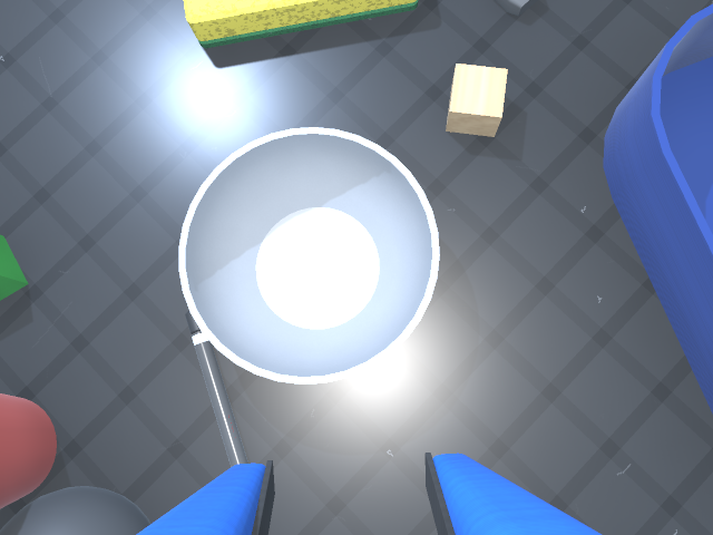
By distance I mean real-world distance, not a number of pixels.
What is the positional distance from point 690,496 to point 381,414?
0.454 feet

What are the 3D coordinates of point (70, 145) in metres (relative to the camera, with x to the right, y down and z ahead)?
(-0.144, -0.061, 0.340)

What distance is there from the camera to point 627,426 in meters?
0.302

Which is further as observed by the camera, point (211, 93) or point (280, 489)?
point (211, 93)

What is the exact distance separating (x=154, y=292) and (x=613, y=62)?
0.819 feet

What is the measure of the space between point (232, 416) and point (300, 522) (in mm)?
56

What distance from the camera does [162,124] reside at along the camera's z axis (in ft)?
1.115

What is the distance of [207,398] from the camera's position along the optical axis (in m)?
0.314

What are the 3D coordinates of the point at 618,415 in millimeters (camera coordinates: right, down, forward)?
(117, 66, 303)

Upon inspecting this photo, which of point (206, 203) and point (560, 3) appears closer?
point (206, 203)

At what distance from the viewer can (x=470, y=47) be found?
0.339 m

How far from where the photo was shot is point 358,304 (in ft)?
1.029

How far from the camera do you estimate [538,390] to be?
0.306 metres

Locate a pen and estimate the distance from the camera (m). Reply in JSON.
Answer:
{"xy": [217, 394], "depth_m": 0.306}

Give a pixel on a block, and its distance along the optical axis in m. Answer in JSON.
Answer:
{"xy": [476, 99], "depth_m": 0.308}

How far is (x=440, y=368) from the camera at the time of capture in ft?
1.019

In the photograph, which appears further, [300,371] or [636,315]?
[636,315]

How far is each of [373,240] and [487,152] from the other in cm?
7.1

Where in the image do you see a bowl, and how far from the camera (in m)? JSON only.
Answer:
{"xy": [309, 255], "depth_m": 0.319}

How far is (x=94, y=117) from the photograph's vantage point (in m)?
0.343
